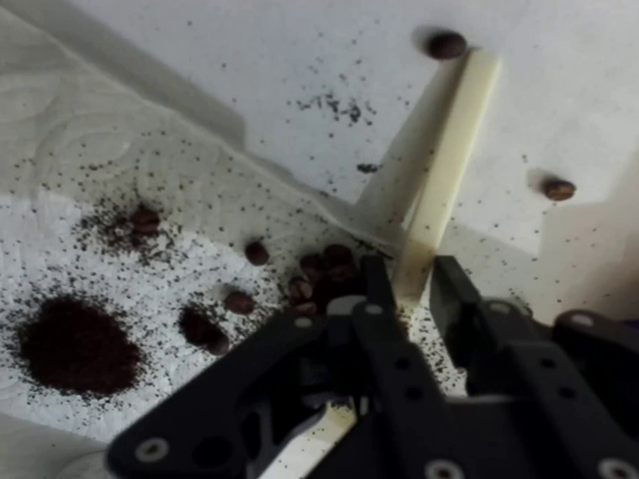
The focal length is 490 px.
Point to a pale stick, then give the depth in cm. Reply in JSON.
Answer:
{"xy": [452, 154], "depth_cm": 15.9}

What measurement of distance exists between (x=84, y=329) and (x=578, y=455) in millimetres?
169

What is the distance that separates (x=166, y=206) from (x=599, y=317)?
13.3cm

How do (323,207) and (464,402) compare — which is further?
(323,207)

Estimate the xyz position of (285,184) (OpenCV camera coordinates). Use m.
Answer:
(-0.012, -0.018, 0.164)

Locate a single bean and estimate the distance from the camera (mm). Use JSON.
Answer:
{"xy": [559, 190], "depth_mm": 164}

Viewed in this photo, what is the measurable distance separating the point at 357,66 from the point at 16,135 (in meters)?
0.110

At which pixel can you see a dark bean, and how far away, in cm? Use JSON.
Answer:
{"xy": [446, 44], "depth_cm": 14.6}

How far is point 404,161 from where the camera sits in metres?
0.162

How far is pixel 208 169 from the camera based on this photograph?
16.1 centimetres

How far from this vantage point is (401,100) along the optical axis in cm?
15.5

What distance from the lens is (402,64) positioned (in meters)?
0.150

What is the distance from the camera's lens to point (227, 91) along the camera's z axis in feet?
0.499

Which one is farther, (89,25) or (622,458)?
(89,25)

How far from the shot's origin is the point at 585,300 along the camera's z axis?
18.5 centimetres

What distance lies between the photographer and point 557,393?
0.289 feet

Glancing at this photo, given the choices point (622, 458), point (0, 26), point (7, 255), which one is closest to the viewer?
point (622, 458)

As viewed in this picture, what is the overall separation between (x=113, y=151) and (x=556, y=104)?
5.63 inches

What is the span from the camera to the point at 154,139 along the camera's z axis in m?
0.157

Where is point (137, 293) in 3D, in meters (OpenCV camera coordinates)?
(-0.066, 0.020, 0.178)
